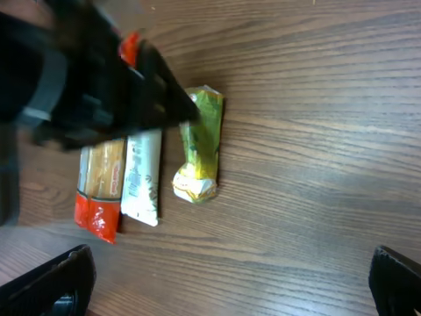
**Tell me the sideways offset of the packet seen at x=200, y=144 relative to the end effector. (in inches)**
Left 1.5 in.

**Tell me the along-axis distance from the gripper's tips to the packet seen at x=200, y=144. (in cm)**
23.9 cm.

